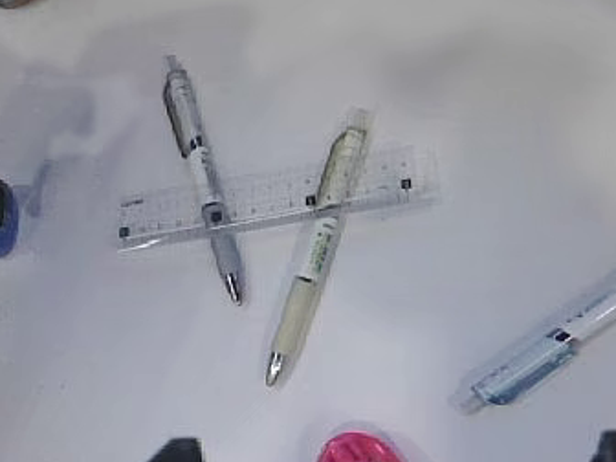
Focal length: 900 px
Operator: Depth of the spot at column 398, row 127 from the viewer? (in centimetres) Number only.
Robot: 46.8
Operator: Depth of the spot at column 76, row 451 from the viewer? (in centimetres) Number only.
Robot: 46.4
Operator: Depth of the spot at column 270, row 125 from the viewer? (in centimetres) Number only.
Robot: 49.0
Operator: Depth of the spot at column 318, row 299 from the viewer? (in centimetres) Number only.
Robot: 45.1
